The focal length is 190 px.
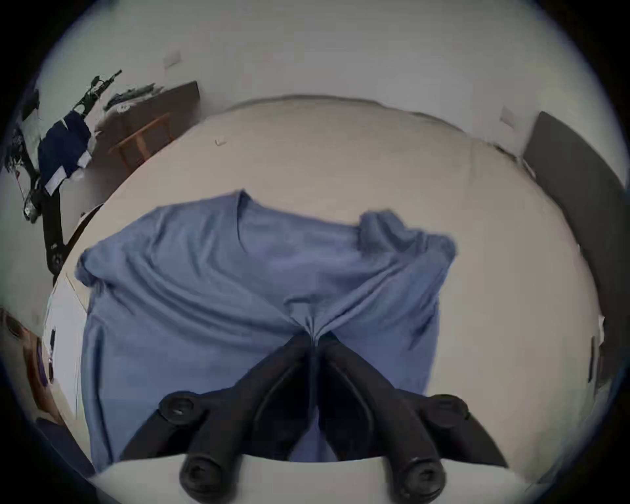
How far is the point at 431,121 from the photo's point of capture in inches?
26.82

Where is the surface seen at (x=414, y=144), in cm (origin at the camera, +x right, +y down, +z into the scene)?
(27.0, -29.6, 40.9)

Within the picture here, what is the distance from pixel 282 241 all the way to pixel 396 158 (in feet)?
1.03

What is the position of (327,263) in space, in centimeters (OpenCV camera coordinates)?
(1.3, 1.1, 18.8)

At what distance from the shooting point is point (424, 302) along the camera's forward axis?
161mm

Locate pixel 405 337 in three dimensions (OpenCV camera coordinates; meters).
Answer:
(0.081, 0.077, 0.145)

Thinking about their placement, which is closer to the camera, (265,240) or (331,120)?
(265,240)

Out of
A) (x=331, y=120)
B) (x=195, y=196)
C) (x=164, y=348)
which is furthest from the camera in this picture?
(x=331, y=120)

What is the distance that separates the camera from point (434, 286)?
0.17 meters

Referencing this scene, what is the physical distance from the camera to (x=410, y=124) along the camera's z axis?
0.55m

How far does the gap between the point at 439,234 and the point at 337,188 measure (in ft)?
0.53

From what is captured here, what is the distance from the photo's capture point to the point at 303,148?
355 mm

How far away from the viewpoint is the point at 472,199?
27.8 centimetres

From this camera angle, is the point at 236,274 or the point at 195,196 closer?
the point at 236,274

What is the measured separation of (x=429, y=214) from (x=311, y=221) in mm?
178

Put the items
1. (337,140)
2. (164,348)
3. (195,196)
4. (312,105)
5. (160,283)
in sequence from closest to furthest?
(164,348), (160,283), (195,196), (337,140), (312,105)

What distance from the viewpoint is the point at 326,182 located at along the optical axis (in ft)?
0.91

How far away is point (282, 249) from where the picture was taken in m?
0.20

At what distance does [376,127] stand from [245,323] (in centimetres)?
60.4

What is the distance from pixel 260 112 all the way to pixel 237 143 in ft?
1.20

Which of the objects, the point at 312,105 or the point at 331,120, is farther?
the point at 312,105

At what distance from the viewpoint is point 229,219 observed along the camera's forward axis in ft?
0.74

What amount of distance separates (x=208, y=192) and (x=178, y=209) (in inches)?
2.28
